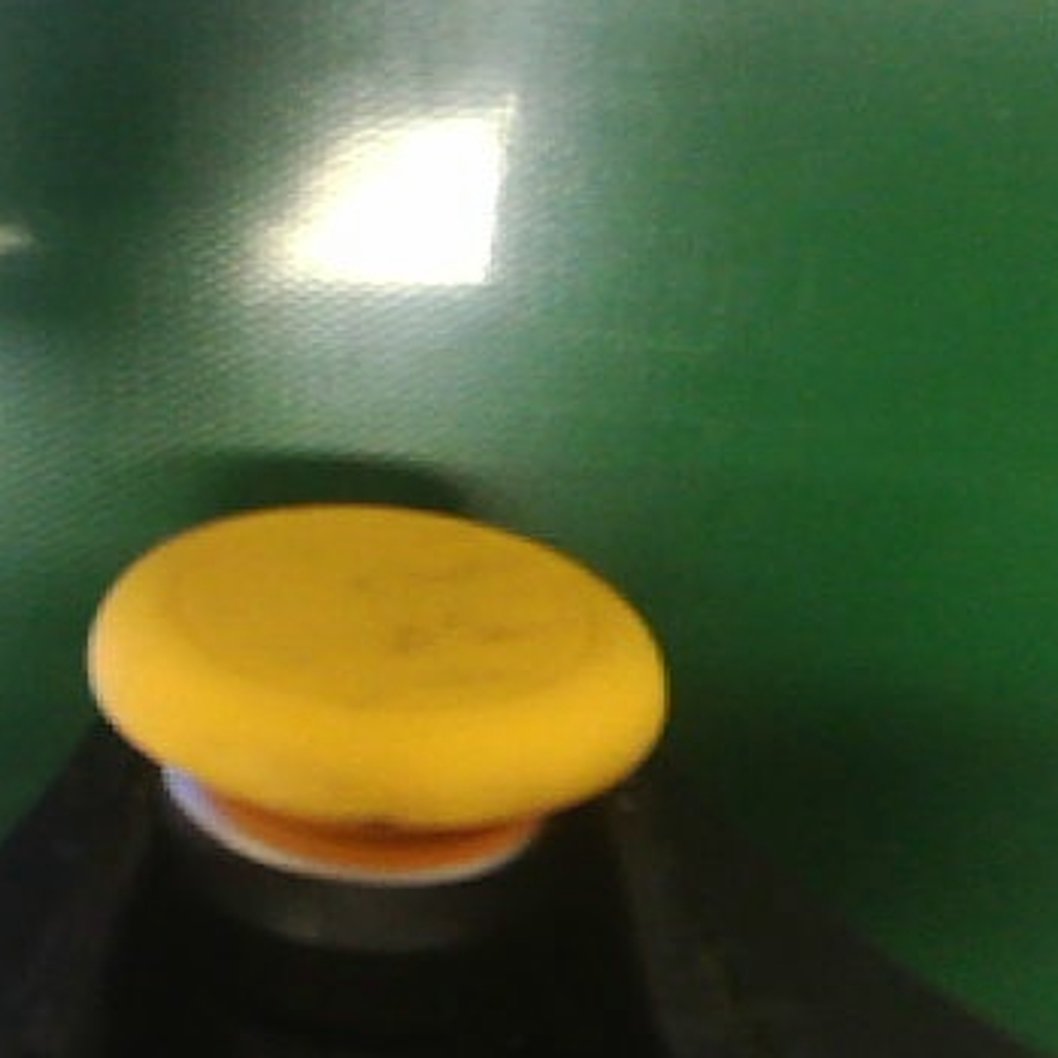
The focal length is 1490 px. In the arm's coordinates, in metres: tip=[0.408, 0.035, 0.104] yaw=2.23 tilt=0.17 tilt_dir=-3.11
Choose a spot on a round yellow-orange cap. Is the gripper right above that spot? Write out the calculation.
Round yellow-orange cap: at (338, 662)
Spot straight below the gripper: (357, 913)
Error right in the picture ≈ -0.004 m
Error up in the picture ≈ 0.024 m
Picture right, in the arm's axes = (cos(yaw), sin(yaw)) = (cos(2.23), sin(2.23)) = (-0.612, 0.790)
Picture up, in the arm's axes = (-sin(yaw), cos(yaw)) = (-0.790, -0.612)
Move = error right * picture right + error up * picture up = -0.004 * (-0.612, 0.790) + 0.024 * (-0.790, -0.612) = (-0.017, -0.018) m
New position = tip + move = (0.408, 0.035) + (-0.017, -0.018) = (0.391, 0.017) m
Length of the move = sqrt((-0.017)^2 + (-0.018)^2) = 0.025 m
Lined up (within 0.02 m)? 0.025 >= 0.02, so no
